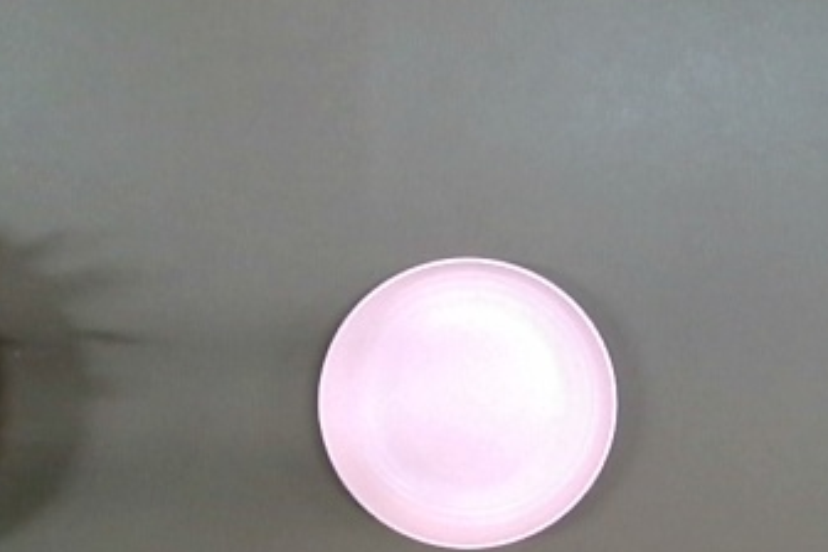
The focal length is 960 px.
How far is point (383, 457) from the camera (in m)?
0.648
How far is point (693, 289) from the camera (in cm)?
65.2
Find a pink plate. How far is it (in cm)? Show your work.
Pixel: (464, 378)
Edge pixels: (319, 404), (614, 404)
Size in pixels = 614 - 319 = 295 px
Real size ≈ 19.6 cm
Depth = focal length × real size / size in pixels = 960 × 19.6 / 295 = 63.8 cm
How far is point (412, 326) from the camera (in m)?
0.640
